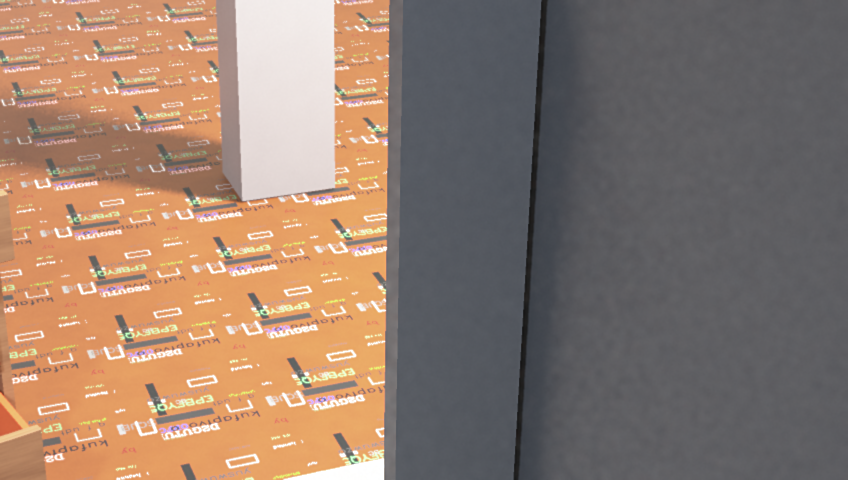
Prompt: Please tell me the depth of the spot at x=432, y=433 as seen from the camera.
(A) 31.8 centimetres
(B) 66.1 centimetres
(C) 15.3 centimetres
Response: A

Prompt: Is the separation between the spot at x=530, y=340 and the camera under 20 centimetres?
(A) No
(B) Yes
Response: A

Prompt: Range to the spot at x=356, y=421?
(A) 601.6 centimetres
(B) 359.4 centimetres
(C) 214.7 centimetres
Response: C

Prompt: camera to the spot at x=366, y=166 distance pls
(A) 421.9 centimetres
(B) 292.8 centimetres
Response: B

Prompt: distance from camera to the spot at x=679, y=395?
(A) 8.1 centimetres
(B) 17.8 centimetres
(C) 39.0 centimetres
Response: B

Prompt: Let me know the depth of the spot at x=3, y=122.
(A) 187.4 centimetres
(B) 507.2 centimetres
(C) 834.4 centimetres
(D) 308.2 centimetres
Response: D

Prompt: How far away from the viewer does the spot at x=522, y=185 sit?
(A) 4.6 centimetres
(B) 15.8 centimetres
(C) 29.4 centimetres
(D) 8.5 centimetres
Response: C

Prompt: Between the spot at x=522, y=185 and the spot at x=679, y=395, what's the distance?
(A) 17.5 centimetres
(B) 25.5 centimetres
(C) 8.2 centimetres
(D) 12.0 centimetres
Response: D

